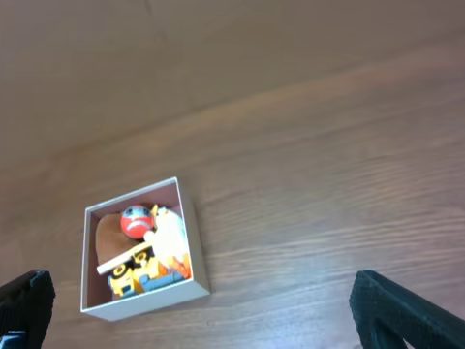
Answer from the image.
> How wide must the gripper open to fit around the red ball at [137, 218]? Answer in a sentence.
From the image, the width of the red ball at [137, 218] is estimated at 0.057 meters.
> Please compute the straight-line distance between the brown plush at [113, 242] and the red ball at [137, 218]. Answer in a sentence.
The estimated distance from the red ball at [137, 218] to the brown plush at [113, 242] is 0.061 meters.
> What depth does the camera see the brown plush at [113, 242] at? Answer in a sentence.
The distance from the camera to the brown plush at [113, 242] is 0.559 meters.
